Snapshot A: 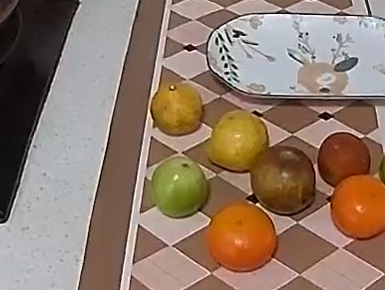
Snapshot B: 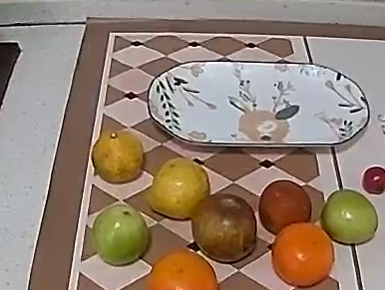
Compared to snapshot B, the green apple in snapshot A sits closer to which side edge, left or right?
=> right
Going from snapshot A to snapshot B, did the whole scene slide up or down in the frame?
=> down
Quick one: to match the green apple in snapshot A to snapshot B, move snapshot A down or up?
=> down
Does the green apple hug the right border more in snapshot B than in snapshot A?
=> no
